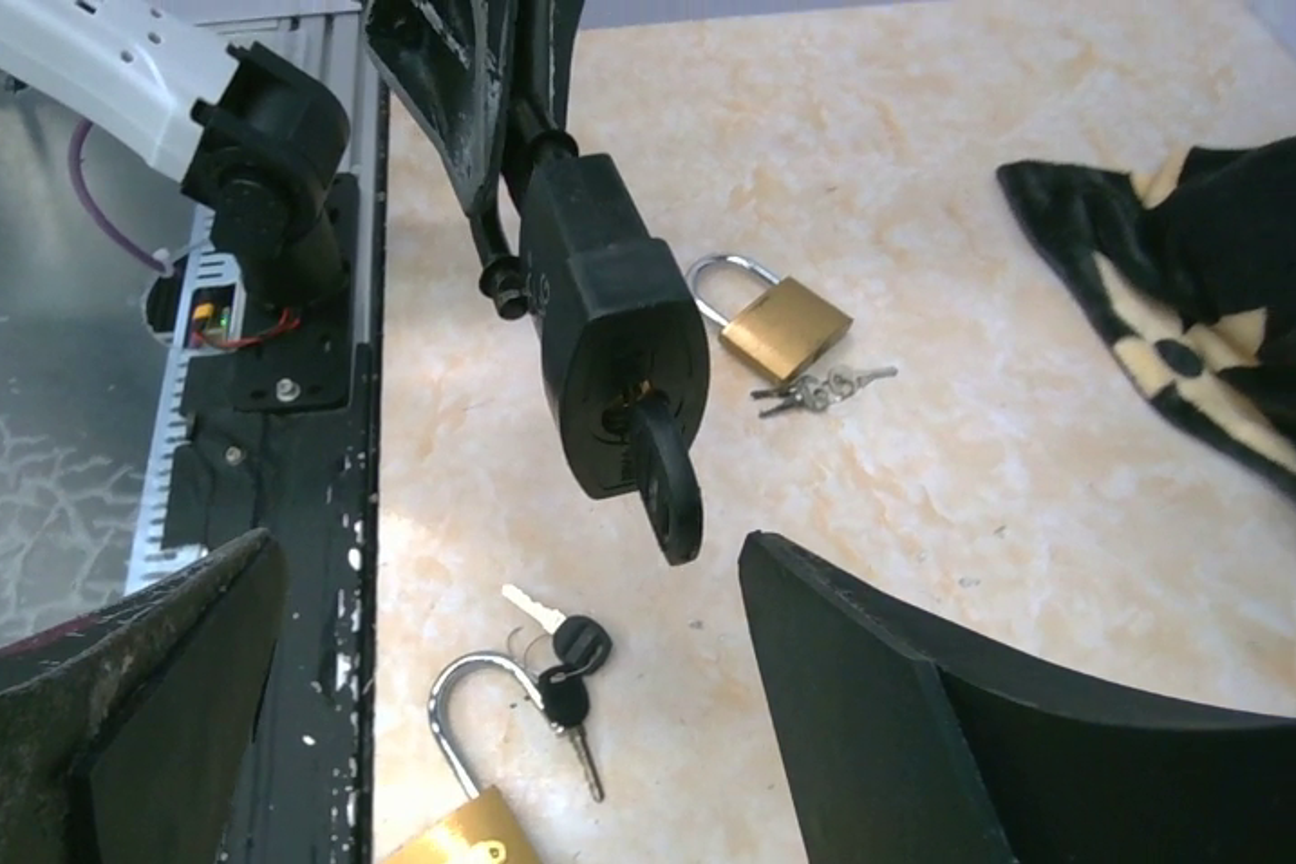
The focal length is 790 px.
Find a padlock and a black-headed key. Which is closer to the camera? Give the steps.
Padlock: at (790, 324), depth: about 47.1 cm
Black-headed key: at (563, 687), depth: about 37.8 cm
Compare the depths: 37.8 < 47.1
Closer to the camera: black-headed key
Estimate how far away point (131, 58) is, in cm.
36.2
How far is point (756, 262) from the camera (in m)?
0.516
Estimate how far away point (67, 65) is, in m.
0.358
